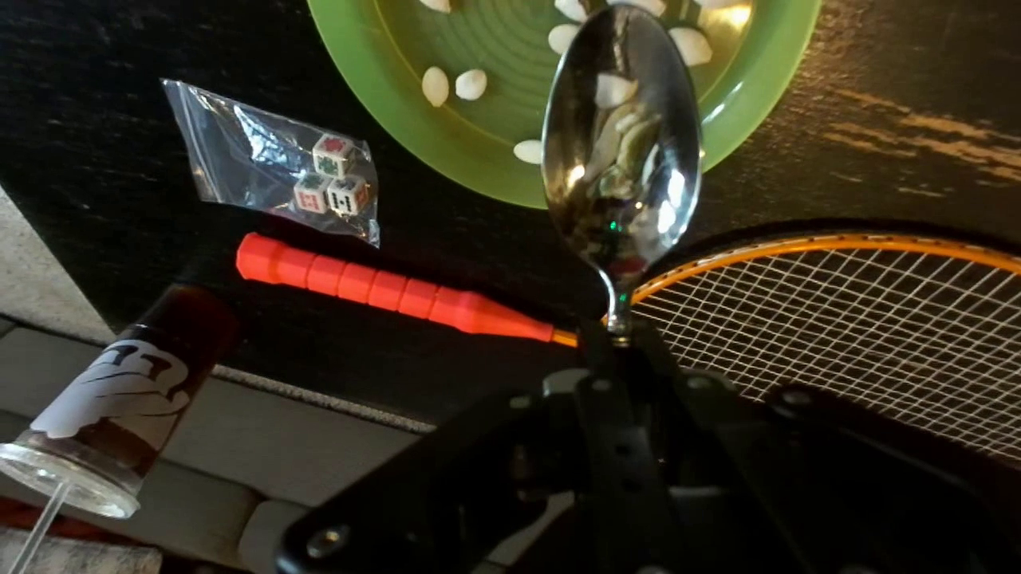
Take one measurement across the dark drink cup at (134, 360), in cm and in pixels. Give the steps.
Physical size ~ 15.0 cm
Opposite edges: (64, 484), (177, 286)
Size in the image = sqrt((177 - 64)**2 + (484 - 286)**2) = 228 px
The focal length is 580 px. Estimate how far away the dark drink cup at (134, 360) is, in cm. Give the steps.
Distance = focal length * physical size / size in the image = 580 * 15.0 / 228 = 38.2 cm
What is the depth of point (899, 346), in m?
0.302
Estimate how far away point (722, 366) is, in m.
0.345
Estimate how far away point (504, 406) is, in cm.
11.8
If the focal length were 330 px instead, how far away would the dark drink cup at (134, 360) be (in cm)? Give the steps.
Distance = focal length * physical size / size in the image = 330 * 15.0 / 228 = 21.7 cm
